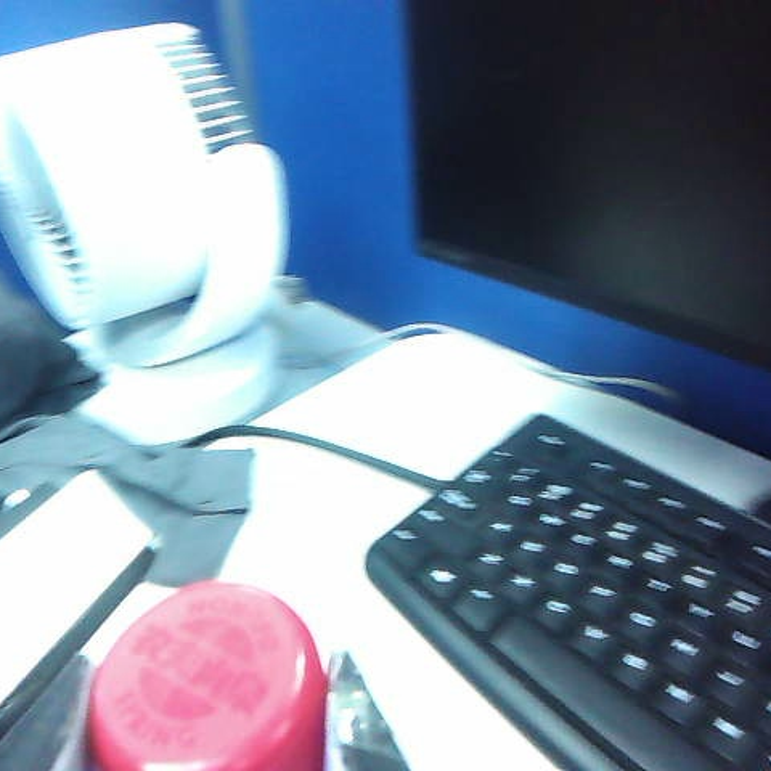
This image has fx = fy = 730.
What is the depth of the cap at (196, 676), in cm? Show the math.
Actual size ≈ 2.8 cm
Edge pixels: (93, 676), (325, 676)
Size in the image = 325 − 93 = 232 px
Depth = focal length × actual size / size in the image = 730 × 2.8 / 232 = 8.8 cm
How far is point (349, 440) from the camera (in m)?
0.486
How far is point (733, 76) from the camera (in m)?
0.246
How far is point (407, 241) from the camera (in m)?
0.624
